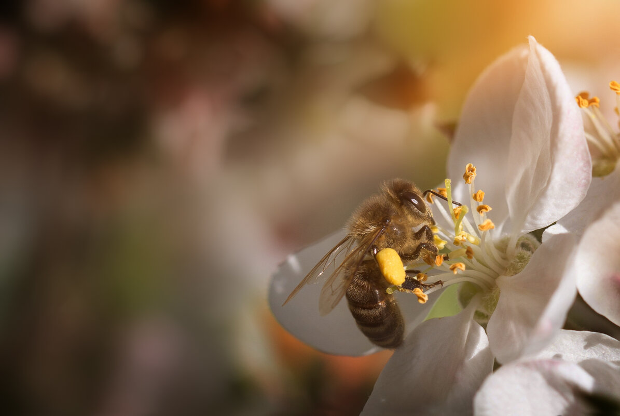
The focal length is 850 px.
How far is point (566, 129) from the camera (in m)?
0.057
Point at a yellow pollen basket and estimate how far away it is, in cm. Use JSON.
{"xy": [391, 266], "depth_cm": 6.2}
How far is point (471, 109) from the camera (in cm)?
7.0
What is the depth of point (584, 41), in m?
0.088
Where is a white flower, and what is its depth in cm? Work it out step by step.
Position in the image: (517, 196)
Edges: (505, 362), (529, 39)
Span in the image = √((529 - 505)² + (362 - 39)²) = 324 px
True span ≈ 2.4 cm
Distance = focal length × true span / span in the image = 850 × 2.4 / 324 = 6.3 cm
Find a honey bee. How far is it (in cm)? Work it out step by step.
Position in the image: (362, 266)
Edges: (353, 317), (410, 183)
Span in the image = √((410 - 353)² + (317 - 183)²) = 146 px
True span ≈ 1.1 cm
Distance = focal length × true span / span in the image = 850 × 1.1 / 146 = 6.4 cm
